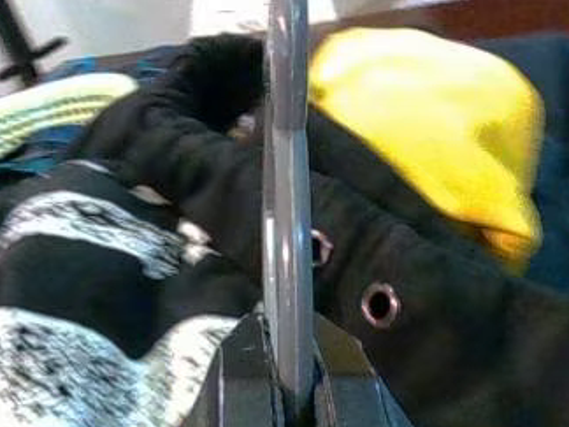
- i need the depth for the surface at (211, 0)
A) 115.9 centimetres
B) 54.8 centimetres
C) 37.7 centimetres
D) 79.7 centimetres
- A
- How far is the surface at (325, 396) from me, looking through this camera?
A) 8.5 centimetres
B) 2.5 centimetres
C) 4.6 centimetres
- A
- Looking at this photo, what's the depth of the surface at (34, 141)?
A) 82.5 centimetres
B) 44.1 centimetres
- B
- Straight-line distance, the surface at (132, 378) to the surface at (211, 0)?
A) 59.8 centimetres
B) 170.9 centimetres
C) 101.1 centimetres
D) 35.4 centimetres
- C
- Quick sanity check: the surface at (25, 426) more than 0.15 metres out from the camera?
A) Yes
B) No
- A
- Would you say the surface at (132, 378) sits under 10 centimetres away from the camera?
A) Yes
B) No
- B
